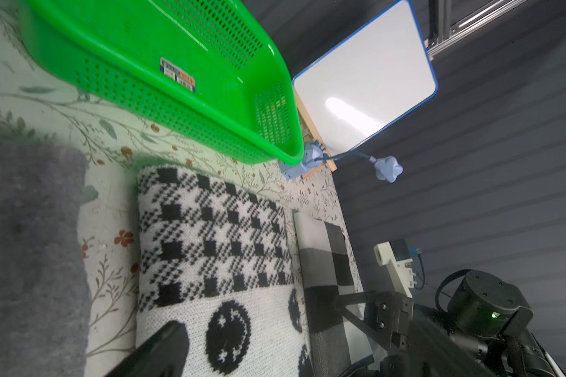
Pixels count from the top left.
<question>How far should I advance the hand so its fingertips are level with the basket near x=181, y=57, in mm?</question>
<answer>360 mm</answer>
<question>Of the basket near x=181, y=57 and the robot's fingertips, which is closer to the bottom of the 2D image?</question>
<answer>the robot's fingertips</answer>
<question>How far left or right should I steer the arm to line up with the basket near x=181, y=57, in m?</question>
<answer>0.179 m left</answer>
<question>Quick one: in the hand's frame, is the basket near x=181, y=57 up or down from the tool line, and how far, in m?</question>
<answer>0.111 m up</answer>
